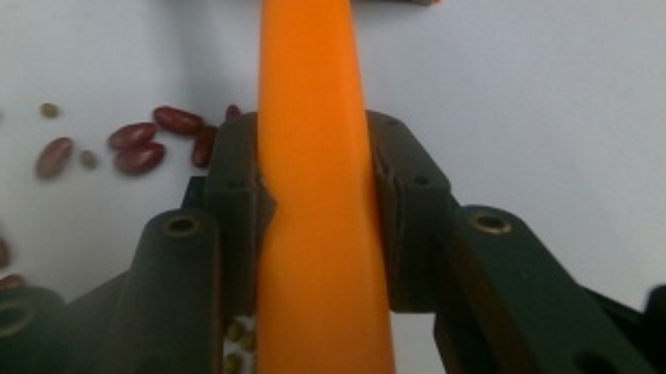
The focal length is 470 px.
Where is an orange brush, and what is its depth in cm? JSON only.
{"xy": [308, 134], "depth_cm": 8.5}
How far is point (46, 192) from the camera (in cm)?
14.2
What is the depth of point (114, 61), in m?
0.17
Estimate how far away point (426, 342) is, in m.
0.13
